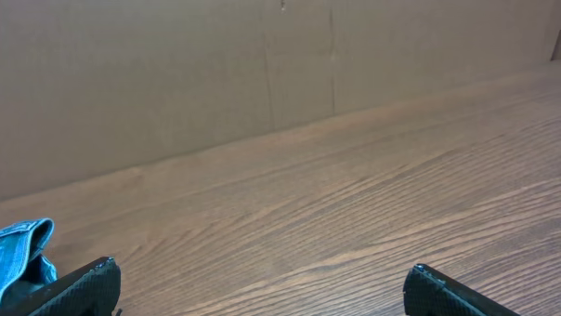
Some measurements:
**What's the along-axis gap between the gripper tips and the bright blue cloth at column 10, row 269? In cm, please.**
Close to 12.4 cm.

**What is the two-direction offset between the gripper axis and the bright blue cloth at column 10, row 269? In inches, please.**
To line the gripper up with the bright blue cloth at column 10, row 269 in its own frame, it should move 8.7 in left and 4.8 in down.

